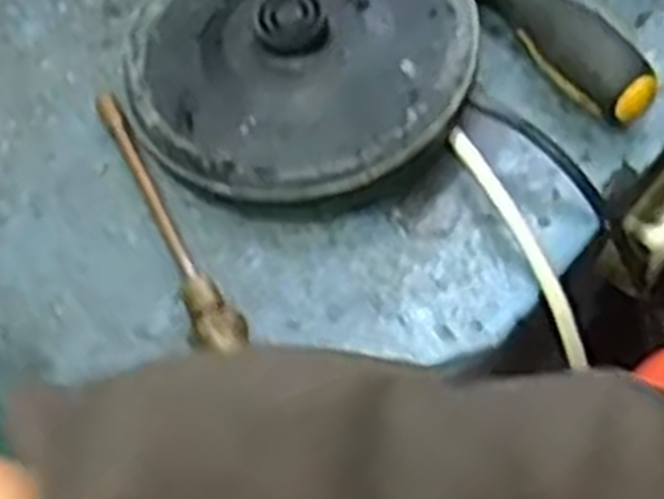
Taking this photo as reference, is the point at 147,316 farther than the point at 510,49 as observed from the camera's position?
No

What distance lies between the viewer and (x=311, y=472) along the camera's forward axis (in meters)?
0.316

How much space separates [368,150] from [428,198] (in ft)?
0.114

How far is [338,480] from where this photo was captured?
319mm

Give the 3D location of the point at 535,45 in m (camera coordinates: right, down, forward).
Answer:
(0.089, -0.089, 0.541)

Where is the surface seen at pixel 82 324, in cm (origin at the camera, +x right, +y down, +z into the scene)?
(-9.5, 2.9, 47.8)

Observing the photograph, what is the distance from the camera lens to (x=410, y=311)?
478 millimetres

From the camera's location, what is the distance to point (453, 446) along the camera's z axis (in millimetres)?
335

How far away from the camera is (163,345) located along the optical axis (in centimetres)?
47.2

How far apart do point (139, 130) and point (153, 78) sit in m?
0.023

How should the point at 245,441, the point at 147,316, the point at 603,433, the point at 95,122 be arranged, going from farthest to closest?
the point at 95,122 > the point at 147,316 > the point at 603,433 > the point at 245,441

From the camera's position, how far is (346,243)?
0.495 meters

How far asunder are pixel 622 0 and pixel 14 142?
0.918 ft

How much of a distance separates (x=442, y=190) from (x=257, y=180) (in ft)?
0.248

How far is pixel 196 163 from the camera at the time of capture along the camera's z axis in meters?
0.496

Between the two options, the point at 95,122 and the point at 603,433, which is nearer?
the point at 603,433

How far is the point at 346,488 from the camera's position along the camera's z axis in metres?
0.319

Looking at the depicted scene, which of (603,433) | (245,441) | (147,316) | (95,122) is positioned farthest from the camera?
(95,122)

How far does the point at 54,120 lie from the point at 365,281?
0.153m

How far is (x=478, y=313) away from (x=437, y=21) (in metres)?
0.125

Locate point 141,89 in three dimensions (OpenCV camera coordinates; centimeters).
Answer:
(-7.9, -6.6, 51.9)

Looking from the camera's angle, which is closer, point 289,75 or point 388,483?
point 388,483

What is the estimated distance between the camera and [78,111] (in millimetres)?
531
